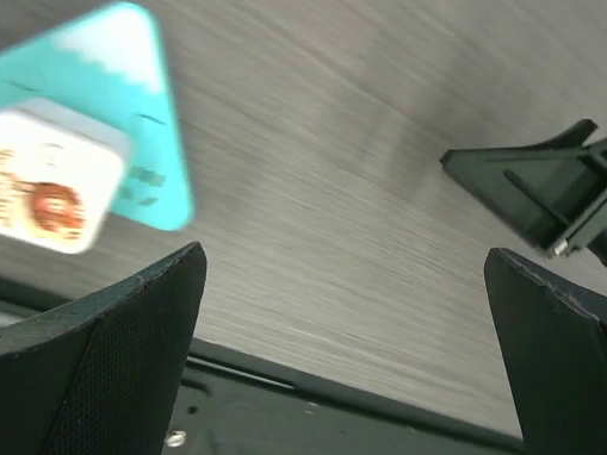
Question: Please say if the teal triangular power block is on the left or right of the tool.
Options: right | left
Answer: left

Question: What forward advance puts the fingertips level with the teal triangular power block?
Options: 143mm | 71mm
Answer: 143mm

